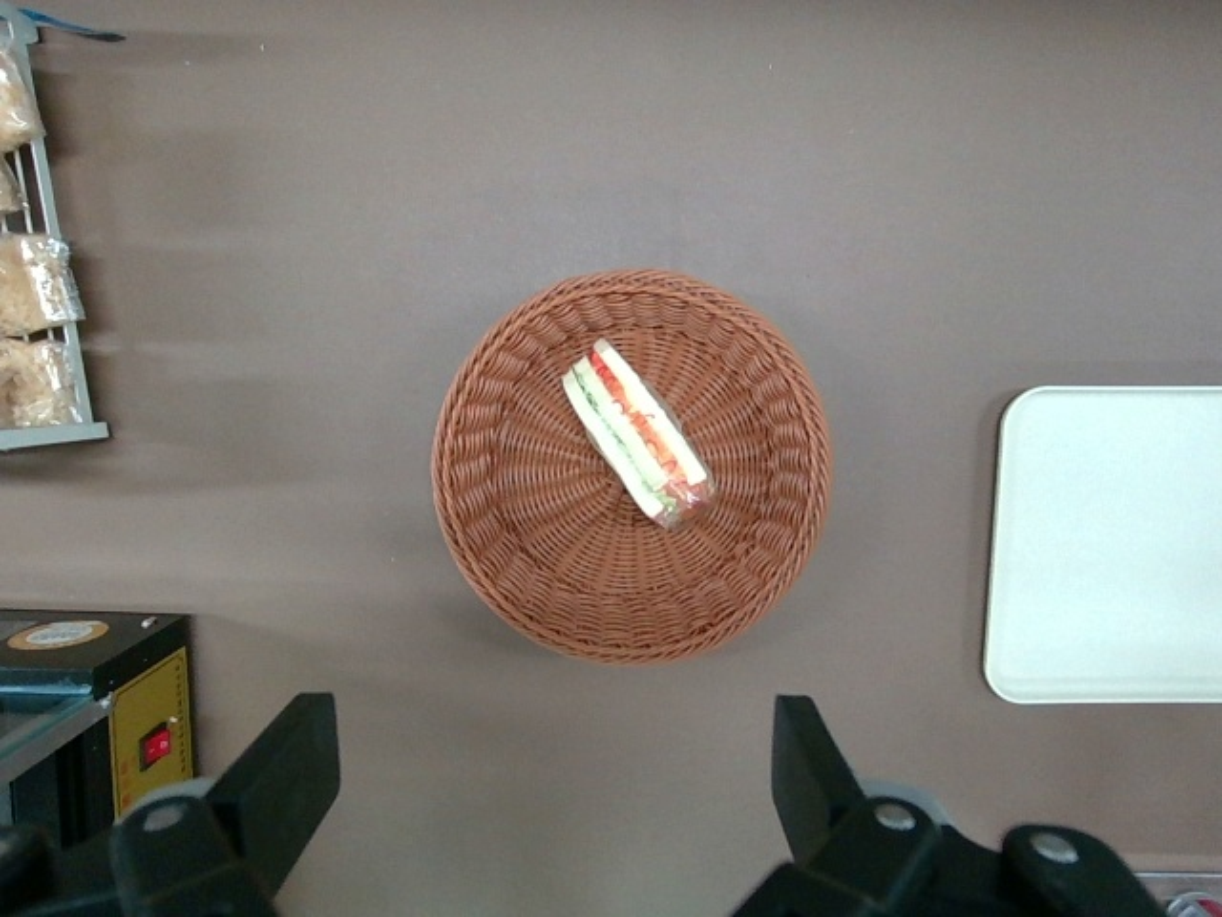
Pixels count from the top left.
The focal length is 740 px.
camera to the round reddish-brown wicker basket distance pls
In cm, please. Round it.
59 centimeters
How wide must the gripper open to fit around the round reddish-brown wicker basket, in cm? Round it.
29 centimeters
Estimate the camera's range to the tray @ column 1104, row 581. In cm, please. Round it.
61 centimeters
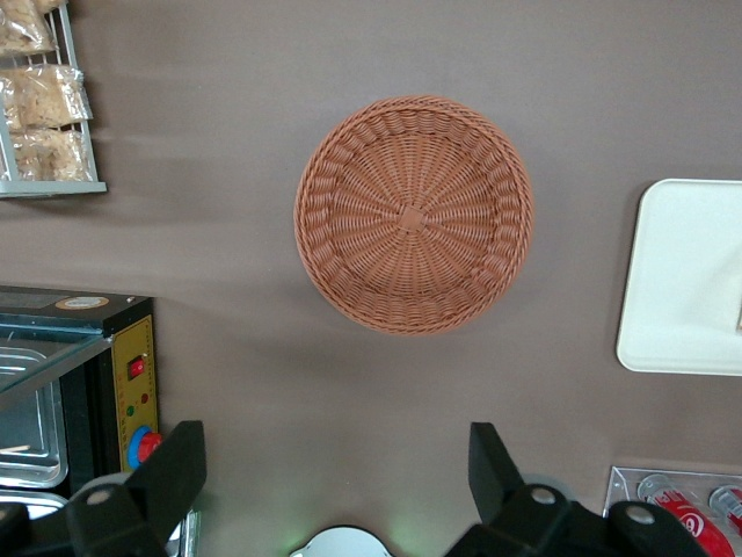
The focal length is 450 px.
camera to the round reddish-brown wicker basket distance pls
In cm, please. Round it.
59 centimeters
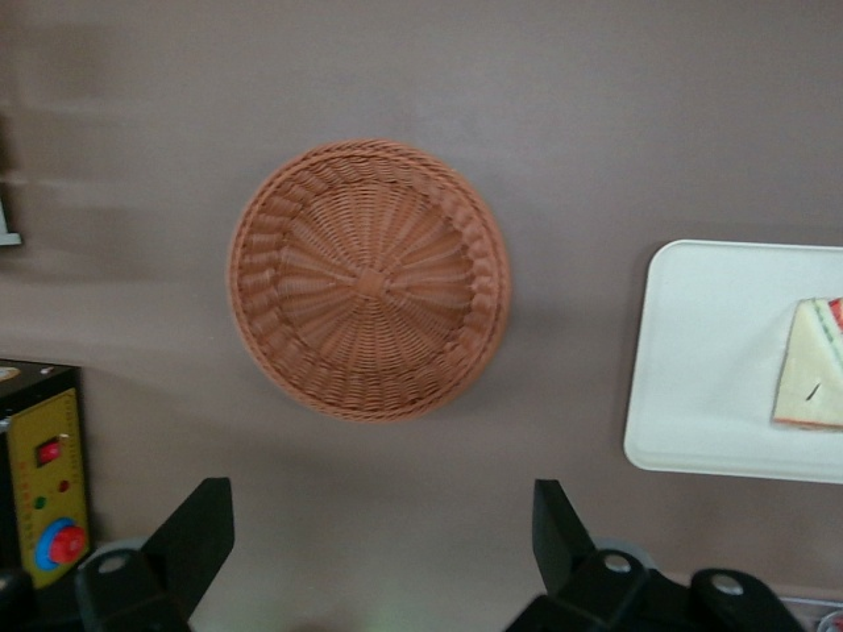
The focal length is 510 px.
camera to the round reddish-brown wicker basket distance pls
In cm, please. Round it.
56 centimeters
